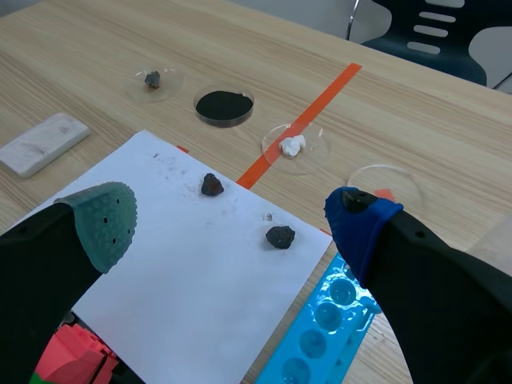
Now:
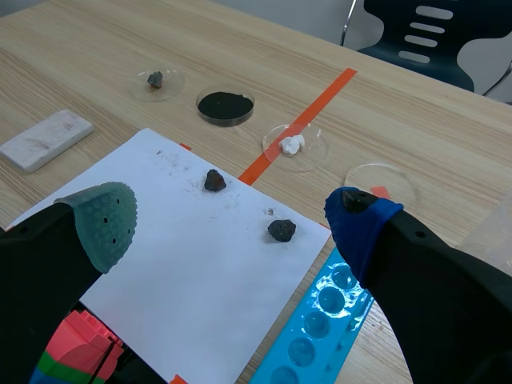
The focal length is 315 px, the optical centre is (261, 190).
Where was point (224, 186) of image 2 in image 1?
[221, 190]
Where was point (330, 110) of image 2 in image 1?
[333, 108]
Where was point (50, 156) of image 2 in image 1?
[46, 161]
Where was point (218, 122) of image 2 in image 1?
[216, 122]
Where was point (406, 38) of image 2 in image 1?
[415, 28]
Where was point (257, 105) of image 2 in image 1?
[257, 104]
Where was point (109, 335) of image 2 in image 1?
[101, 349]
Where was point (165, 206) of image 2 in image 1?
[161, 212]
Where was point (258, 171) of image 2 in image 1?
[256, 174]
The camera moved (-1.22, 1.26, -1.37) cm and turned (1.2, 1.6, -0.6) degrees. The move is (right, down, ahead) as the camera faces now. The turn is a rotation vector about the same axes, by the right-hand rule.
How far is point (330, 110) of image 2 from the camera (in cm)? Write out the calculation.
Match in image 1: (333, 108)
Lens distortion: small
Without the rotation = (333, 108) rotated by (-1.2, -1.6, 0.6) degrees = (324, 116)
Parallax in x = 324 - 330 = -6 px, too small to triangulate
Depth ≈ 49.1 cm
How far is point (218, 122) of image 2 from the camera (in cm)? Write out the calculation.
Match in image 1: (216, 122)
Lens distortion: small
Without the rotation = (216, 122) rotated by (-1.2, -1.6, 0.6) degrees = (208, 128)
Parallax in x = 208 - 218 = -10 px
Pixels from centre = 208 - 261 = -53 px
Depth = (focal length * move right - pixels from centre * move ahead) / parallax = (315 * (-1.22) - (-53) * (-1.37)) / (-10) = (-384.3 - 72.61) / (-10) = -456.91 / (-10) = 45.7 cm
